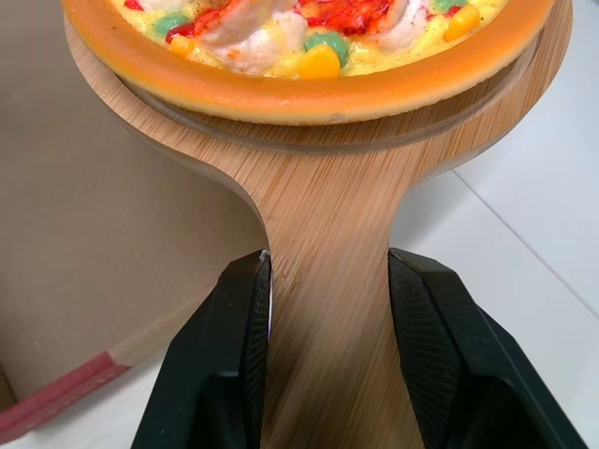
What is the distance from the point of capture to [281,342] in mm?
86

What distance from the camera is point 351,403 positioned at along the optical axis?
0.083 metres

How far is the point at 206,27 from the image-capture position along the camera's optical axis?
10.3cm

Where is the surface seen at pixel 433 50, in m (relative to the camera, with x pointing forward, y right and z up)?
(0.107, 0.039, 0.051)

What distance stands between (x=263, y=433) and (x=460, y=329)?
4.8 centimetres

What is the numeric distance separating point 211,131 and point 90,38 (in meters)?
0.043

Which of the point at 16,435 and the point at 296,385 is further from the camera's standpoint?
the point at 16,435

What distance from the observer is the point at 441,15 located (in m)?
0.108

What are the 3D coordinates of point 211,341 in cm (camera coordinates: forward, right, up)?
(6.3, -1.5, -2.0)

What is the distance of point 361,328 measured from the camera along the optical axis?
8.8 centimetres

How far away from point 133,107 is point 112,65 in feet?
0.050

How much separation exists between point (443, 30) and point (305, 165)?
5.8 cm

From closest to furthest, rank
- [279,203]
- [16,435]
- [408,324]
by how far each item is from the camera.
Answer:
[408,324]
[279,203]
[16,435]

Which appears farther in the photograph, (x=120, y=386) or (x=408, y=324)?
(x=120, y=386)

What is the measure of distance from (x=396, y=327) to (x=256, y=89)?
69mm

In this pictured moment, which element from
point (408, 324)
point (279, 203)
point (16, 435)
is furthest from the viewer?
point (16, 435)

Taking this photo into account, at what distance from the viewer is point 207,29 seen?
103mm

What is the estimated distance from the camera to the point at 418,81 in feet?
0.305

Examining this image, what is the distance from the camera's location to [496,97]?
0.113 m

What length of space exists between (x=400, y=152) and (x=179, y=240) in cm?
15.3

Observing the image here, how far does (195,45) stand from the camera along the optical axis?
0.338 ft

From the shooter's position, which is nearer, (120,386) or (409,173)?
(409,173)

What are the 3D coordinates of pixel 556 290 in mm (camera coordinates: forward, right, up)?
(256, 182, -46)
